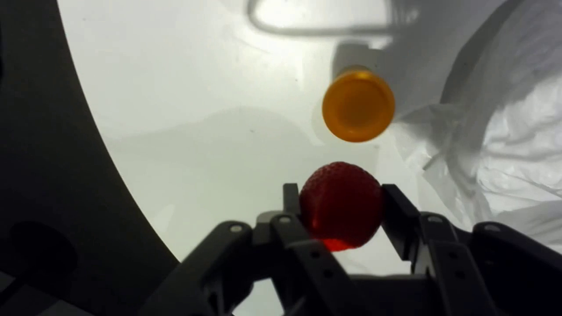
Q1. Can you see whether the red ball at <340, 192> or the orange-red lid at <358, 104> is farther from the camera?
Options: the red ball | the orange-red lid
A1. the orange-red lid

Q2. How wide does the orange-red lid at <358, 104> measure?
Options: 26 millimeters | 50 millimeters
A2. 50 millimeters

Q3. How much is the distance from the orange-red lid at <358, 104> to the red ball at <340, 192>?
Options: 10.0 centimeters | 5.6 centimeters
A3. 10.0 centimeters

